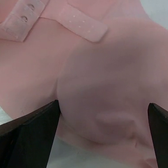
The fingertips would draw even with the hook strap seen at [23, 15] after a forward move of 5 cm.
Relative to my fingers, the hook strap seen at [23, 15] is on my left.
